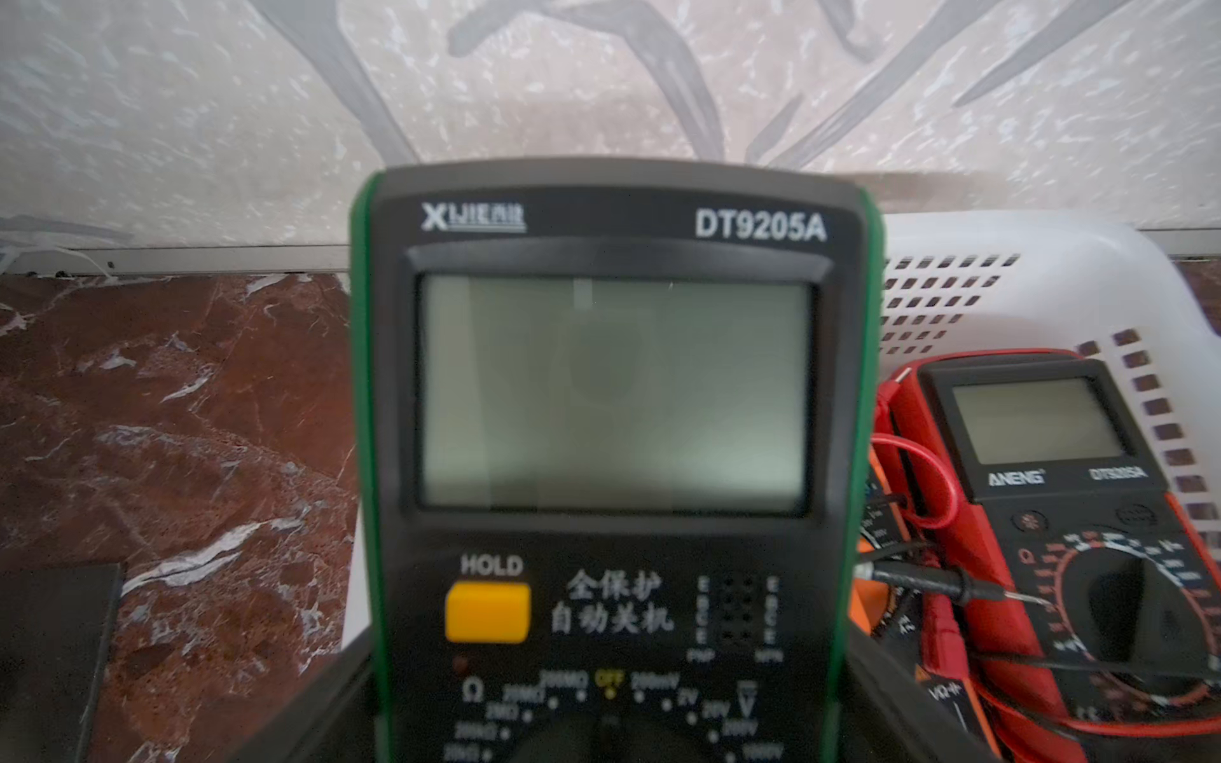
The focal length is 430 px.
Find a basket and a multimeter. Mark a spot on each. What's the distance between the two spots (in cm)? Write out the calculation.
Basket: at (994, 279), depth ≈ 22.0 cm
Multimeter: at (617, 322), depth ≈ 6.7 cm
Gap across the image ≈ 20.2 cm
Depth gap = 22.0 - 6.7 = 15.3 cm
Straight-line distance = √(gap across the image² + depth gap²) = √(20.2² + 15.3²) = 25.3 cm
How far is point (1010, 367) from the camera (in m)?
0.197
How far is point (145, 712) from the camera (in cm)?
23.9
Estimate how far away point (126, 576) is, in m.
0.259
